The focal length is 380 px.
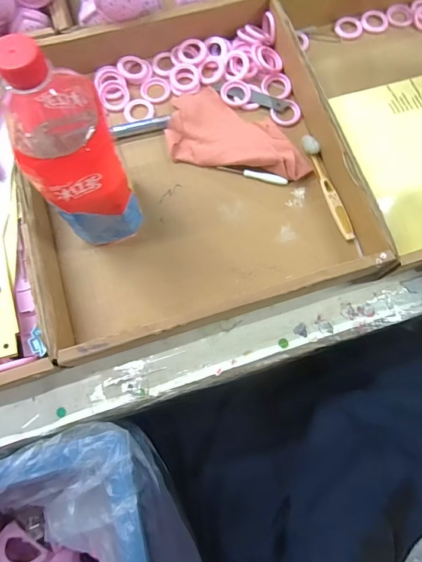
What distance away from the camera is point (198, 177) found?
45.8 cm

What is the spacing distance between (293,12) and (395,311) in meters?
0.40

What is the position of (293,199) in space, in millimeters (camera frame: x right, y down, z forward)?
(98, -96, 451)

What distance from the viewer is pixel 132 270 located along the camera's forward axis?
1.412 feet

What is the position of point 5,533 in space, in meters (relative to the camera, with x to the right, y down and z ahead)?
(-0.261, 0.321, 0.501)

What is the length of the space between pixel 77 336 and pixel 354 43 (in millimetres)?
521

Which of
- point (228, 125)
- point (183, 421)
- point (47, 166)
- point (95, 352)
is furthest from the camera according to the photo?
point (183, 421)

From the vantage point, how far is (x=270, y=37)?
1.635 feet

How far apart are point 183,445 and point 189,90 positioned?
0.46m

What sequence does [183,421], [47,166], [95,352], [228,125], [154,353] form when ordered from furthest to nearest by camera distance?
1. [183,421]
2. [228,125]
3. [154,353]
4. [95,352]
5. [47,166]

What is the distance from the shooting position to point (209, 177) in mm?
458

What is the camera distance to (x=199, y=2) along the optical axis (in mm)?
485

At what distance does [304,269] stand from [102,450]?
0.28 meters

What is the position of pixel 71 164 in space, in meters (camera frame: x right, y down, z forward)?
(-0.105, -0.088, 0.293)

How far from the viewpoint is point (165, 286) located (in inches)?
16.85

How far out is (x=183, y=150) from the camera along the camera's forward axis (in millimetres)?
461

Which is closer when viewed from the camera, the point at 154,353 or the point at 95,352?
the point at 95,352

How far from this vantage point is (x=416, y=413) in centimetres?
38.9

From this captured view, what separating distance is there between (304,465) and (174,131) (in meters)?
0.42

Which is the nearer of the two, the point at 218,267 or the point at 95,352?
the point at 95,352

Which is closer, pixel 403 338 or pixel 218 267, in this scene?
pixel 218 267

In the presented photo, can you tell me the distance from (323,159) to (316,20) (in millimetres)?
218

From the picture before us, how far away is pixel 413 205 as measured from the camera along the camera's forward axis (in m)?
0.44
